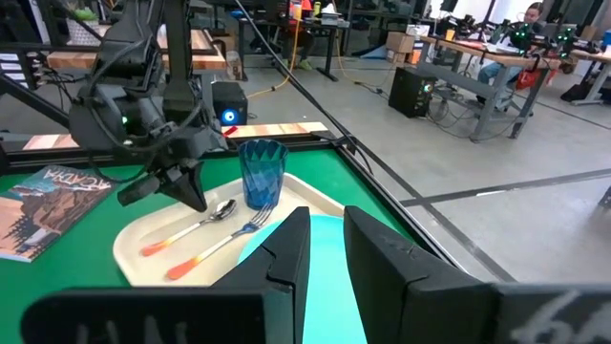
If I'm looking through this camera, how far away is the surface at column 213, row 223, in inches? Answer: Relative to the camera, the surface at column 213, row 223 sits at a depth of 21.6 in.
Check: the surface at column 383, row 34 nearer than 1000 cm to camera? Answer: yes
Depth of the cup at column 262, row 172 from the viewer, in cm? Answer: From the lens, the cup at column 262, row 172 is about 54.7 cm away.
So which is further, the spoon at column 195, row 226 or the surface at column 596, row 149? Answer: Between the spoon at column 195, row 226 and the surface at column 596, row 149, the object deeper in the scene is the surface at column 596, row 149.
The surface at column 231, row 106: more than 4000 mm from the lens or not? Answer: no
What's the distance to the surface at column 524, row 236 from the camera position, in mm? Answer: The depth of the surface at column 524, row 236 is 1984 mm.
